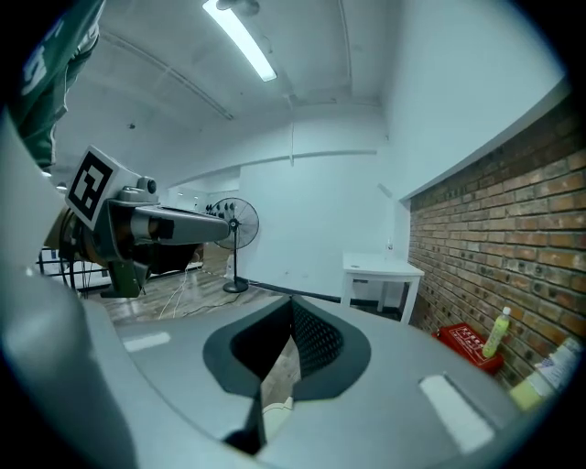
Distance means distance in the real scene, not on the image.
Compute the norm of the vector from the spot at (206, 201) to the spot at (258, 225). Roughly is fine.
15 ft.
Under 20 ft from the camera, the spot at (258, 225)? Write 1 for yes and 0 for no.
1
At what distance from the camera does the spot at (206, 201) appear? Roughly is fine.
17 ft.
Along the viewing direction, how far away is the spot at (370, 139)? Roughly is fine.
5 ft.
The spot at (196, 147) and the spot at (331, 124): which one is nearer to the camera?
The spot at (331, 124).
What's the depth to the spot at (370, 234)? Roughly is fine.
5 ft.
